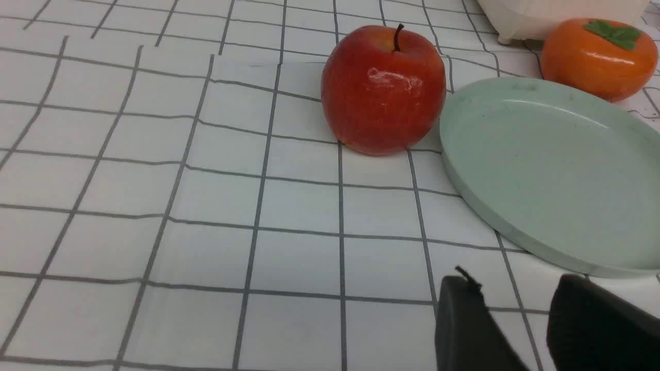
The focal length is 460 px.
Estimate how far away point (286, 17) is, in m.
0.422
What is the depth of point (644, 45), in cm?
37.3
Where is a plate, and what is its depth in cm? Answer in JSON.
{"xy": [542, 170], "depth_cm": 31.5}
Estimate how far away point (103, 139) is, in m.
0.277
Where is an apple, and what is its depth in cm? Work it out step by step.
Location: (383, 89)
Edges: (380, 25), (386, 155)
Span in the image = sqrt((386 - 380)^2 + (155 - 25)^2) = 130 px
Real span: about 7.9 cm
Depth = focal length * real span / span in the image = 460 * 7.9 / 130 = 28.0 cm
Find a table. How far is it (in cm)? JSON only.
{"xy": [257, 232], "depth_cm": 24.9}
